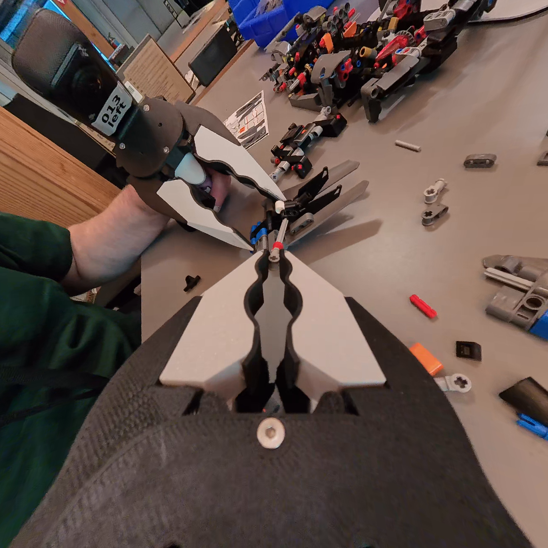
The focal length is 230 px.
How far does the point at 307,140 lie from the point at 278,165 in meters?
0.045

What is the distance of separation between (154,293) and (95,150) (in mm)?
952

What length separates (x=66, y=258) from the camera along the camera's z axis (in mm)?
359

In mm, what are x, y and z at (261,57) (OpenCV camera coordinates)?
(-26, -470, 500)

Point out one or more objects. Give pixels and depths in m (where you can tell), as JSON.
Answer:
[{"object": "white knob", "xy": [279, 206], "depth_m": 0.191}, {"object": "big model", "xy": [370, 50]}]

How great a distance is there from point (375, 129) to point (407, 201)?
0.098m

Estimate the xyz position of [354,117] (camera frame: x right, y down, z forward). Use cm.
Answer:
(8.5, -16.6, 24.3)

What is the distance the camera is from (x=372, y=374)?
65 mm

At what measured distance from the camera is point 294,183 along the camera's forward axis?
0.817 ft

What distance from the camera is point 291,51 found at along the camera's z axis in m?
0.310

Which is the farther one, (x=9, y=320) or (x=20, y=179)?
(x=20, y=179)

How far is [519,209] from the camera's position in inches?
5.06

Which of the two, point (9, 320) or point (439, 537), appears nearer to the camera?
point (439, 537)

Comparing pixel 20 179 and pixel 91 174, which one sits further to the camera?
pixel 91 174

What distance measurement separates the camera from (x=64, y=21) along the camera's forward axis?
0.127 metres

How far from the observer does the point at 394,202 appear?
17.4 cm

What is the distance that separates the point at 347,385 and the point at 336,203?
140 millimetres

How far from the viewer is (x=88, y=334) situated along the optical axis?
0.878 ft
